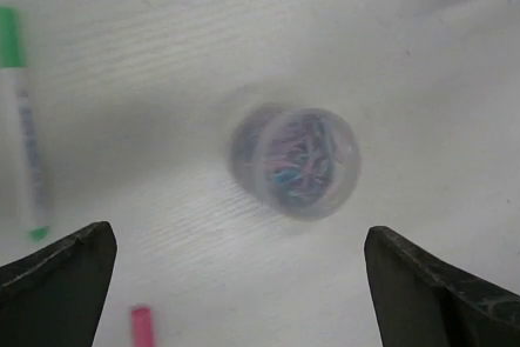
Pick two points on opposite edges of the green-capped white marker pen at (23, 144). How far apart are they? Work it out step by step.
Physical size ≈ 12.4 cm
Endpoints: (2, 6), (38, 241)
Size in pixels = √((38 - 2)² + (241 - 6)²) = 238 px
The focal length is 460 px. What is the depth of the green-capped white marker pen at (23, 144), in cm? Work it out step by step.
Depth = focal length × physical size / size in pixels = 460 × 12.4 / 238 = 24.0 cm
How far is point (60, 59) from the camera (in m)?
0.240
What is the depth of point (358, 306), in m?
0.313
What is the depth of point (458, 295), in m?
0.086
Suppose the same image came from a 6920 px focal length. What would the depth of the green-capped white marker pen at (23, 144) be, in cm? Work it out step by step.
Depth = focal length × physical size / size in pixels = 6920 × 12.4 / 238 = 360.5 cm
